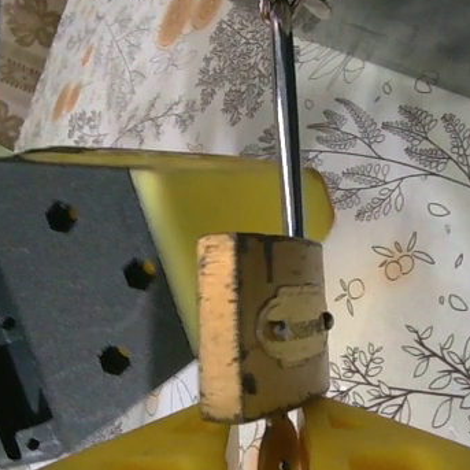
Relative to where the jaws point in the wrist view, the small brass padlock at (x=262, y=326) is 3 cm up.
The key at (x=282, y=463) is located 1 cm from the end effector's fingertips.
The estimated depth of the small brass padlock at (x=262, y=326) from the camera is 7 cm.
